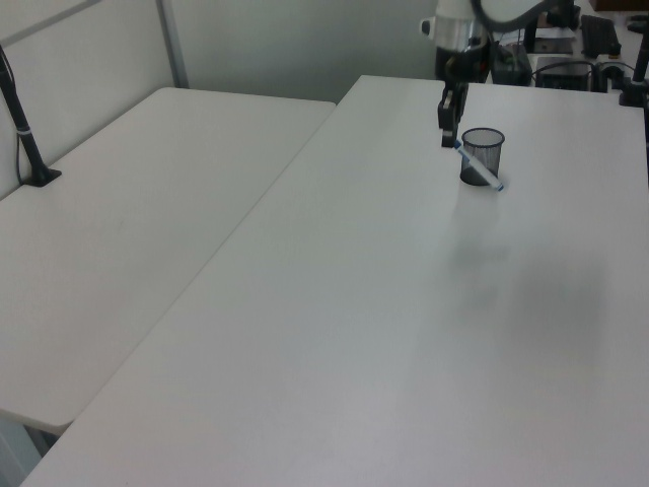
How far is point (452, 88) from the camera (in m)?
1.04
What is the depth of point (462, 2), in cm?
96.4
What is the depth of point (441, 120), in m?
1.06
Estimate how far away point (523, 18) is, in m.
0.86
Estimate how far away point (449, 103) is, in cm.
104.0
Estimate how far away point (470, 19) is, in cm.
97.9
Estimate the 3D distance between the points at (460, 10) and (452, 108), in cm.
15.2
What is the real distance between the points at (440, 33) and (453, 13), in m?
0.04
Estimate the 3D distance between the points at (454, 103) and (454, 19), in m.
0.14
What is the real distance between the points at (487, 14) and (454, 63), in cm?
14.8
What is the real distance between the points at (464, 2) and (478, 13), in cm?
8.2
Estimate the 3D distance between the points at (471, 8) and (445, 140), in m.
0.23
